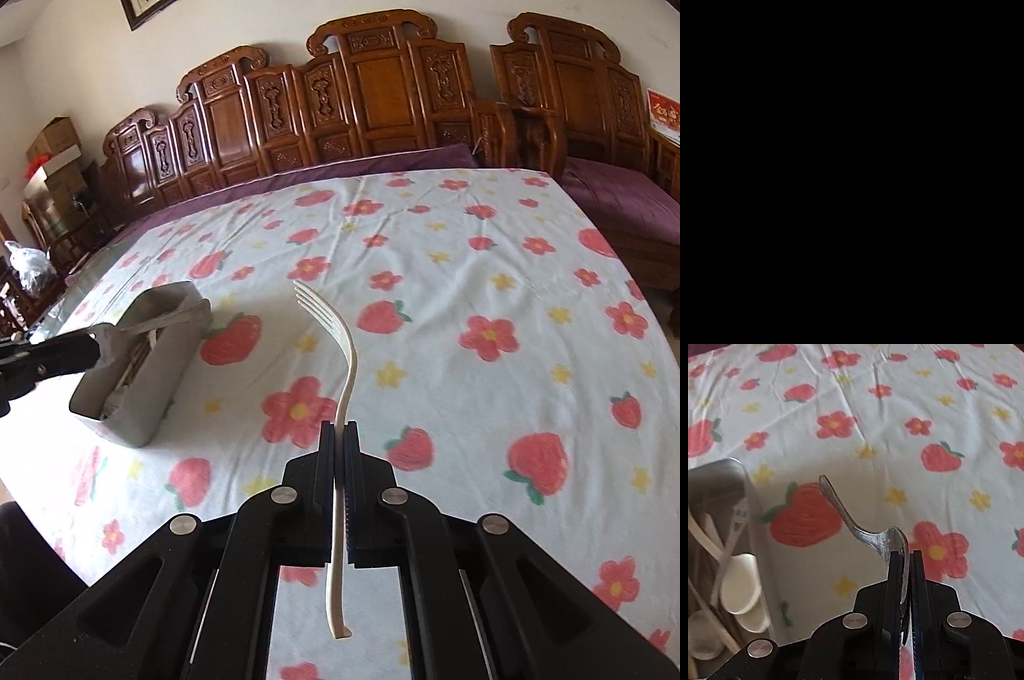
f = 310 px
Q: Less than 48 cm from the camera: is that where the surface at column 805, row 460 is?
A: yes
Q: What's the depth of the surface at column 770, row 661 in this frame? Reply in plain English.
A: From where the picture was taken, the surface at column 770, row 661 is about 6.9 cm away.
Q: Figure out whether the surface at column 734, row 405 or the surface at column 949, row 648 is nearer the camera. Reply in plain English.
A: Between the surface at column 949, row 648 and the surface at column 734, row 405, the one closer to the camera is the surface at column 949, row 648.
